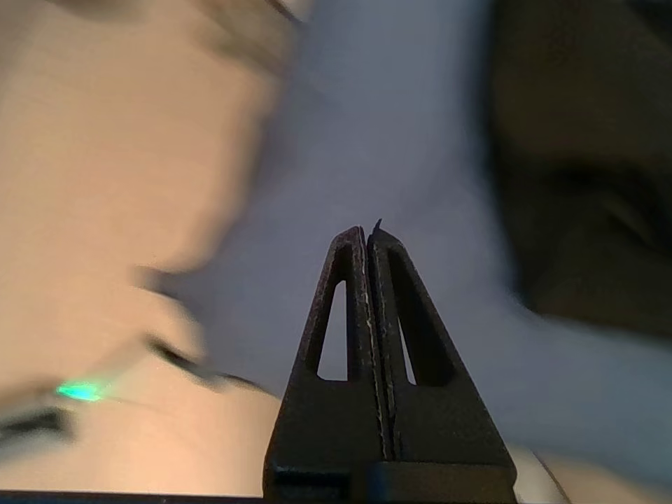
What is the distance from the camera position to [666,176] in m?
0.41

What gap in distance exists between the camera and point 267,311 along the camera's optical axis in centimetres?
41.4

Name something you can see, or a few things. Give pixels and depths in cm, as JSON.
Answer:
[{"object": "garment", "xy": [633, 176], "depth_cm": 41.2}]

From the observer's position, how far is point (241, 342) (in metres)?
0.42

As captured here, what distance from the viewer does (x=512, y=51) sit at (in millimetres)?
439

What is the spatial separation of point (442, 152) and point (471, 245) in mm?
92

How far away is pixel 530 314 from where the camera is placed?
43.1cm

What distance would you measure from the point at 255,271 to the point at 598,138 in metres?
0.33

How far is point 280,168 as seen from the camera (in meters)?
0.42

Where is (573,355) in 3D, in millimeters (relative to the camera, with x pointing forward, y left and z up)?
(437, -228, -100)

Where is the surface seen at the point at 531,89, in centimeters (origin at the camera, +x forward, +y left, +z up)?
(42.5, -18.1, 15.1)

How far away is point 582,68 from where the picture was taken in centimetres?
43.0

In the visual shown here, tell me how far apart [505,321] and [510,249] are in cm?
6.7

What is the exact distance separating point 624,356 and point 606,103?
9.49 inches

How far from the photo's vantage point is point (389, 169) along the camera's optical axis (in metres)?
0.42
